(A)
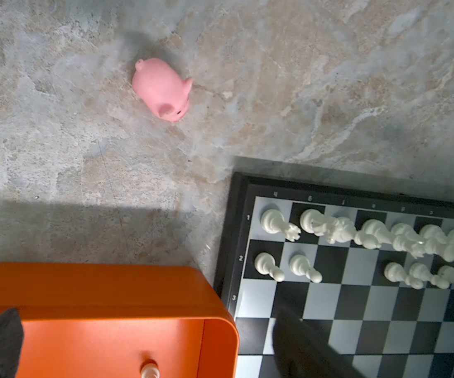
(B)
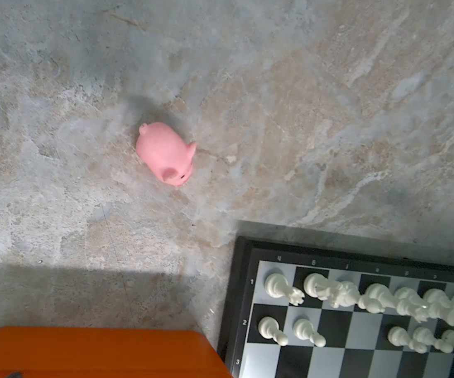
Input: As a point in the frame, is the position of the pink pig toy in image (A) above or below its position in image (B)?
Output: Above
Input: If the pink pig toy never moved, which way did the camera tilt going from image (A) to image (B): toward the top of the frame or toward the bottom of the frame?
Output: Toward the top of the frame
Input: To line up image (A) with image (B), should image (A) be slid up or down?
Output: Down
